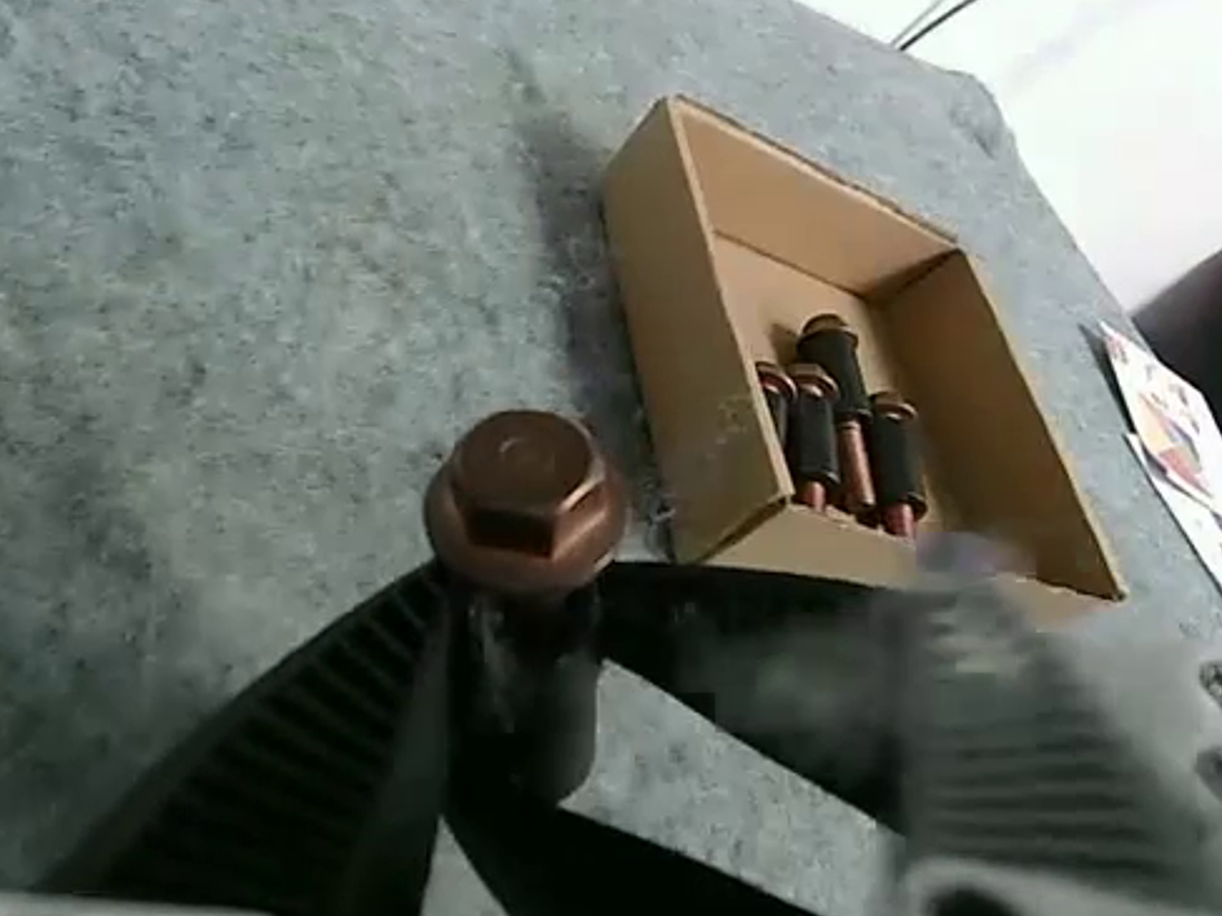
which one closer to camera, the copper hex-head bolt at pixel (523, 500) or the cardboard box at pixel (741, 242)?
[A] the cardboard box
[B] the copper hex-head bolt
B
